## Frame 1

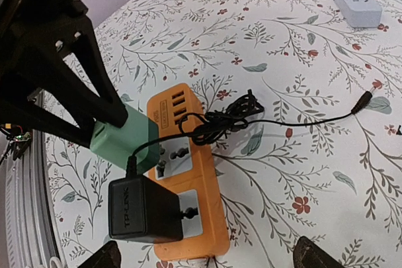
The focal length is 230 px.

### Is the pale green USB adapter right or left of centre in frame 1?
left

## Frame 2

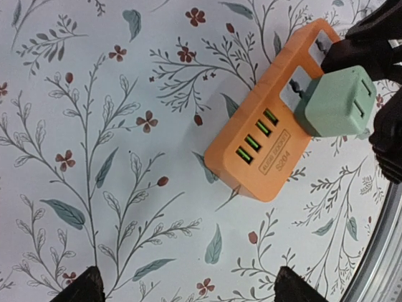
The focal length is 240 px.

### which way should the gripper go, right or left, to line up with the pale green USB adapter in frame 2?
right

